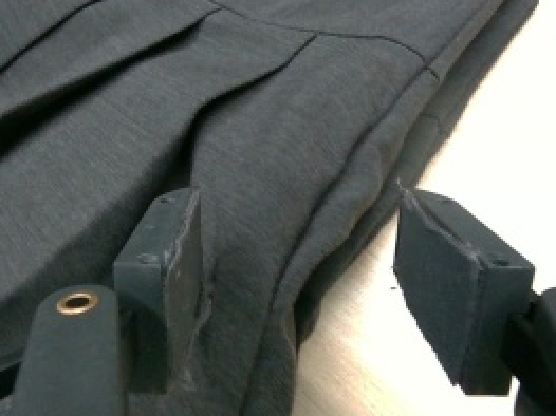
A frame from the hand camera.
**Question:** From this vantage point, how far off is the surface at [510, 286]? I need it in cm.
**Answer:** 7.0 centimetres

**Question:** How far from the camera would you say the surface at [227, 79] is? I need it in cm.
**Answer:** 17.1 centimetres

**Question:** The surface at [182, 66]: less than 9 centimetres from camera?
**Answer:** nope

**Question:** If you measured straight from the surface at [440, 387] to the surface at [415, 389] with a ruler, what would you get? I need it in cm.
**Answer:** 0.8 centimetres

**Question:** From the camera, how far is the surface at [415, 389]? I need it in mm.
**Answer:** 145 millimetres

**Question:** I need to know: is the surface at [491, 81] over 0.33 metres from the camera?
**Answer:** nope

